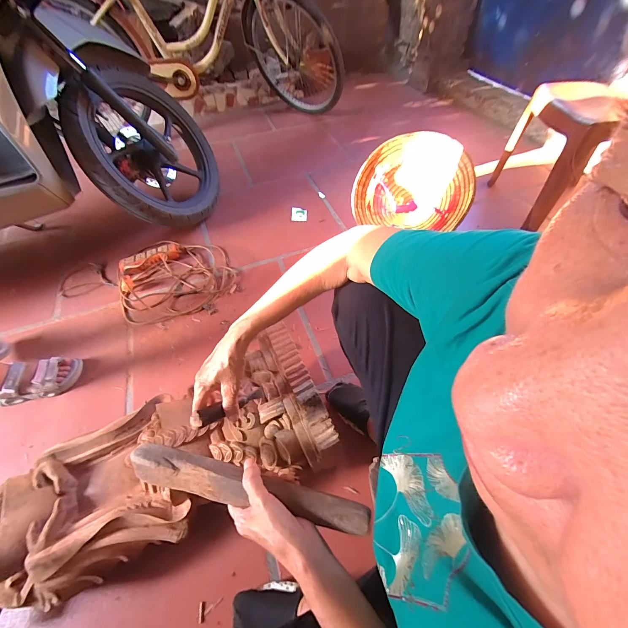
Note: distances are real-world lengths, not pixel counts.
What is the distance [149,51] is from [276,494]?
172.4 centimetres

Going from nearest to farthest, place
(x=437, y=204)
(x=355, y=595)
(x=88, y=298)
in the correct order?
(x=355, y=595) < (x=88, y=298) < (x=437, y=204)

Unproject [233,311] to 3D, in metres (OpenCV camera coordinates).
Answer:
(-0.253, -0.007, 0.938)

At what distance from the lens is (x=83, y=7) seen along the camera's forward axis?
108.1cm

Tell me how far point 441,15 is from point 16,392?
9.245 ft

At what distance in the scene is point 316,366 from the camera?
2.722 feet

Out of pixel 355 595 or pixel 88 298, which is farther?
pixel 88 298

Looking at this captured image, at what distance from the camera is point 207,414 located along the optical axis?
1.407 feet

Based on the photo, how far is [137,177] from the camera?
102.4cm

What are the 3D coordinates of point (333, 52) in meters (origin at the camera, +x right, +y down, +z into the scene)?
(0.090, -1.226, 1.404)

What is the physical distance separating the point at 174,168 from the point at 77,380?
770 mm

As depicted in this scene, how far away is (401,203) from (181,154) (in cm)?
111.8

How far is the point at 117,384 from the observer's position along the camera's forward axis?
81.3 cm

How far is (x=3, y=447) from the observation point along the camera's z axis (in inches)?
28.57

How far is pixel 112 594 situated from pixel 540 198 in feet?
5.038

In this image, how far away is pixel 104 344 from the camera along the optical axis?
2.916 feet

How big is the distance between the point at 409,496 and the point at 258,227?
41.71 inches

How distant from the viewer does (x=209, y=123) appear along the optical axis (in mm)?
1724

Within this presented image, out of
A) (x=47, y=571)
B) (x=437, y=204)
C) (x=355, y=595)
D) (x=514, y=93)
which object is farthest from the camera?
(x=514, y=93)

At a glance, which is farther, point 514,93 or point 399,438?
point 514,93

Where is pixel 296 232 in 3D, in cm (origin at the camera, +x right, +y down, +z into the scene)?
(-6.8, -31.2, 114.3)

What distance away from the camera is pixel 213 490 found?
0.395 meters

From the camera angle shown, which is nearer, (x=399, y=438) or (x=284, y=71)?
(x=399, y=438)
